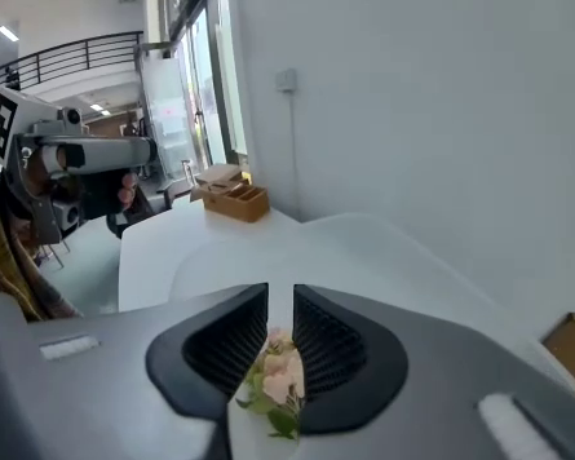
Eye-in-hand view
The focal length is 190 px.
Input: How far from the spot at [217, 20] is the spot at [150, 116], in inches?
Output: About 86.1 inches
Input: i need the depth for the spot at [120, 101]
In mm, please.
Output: About 3695 millimetres
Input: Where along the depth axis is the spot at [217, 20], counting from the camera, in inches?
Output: About 46.5 inches
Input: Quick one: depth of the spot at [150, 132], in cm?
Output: About 276.3 centimetres
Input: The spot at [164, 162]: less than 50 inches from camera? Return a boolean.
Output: False
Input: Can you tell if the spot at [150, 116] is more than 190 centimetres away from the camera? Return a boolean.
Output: True
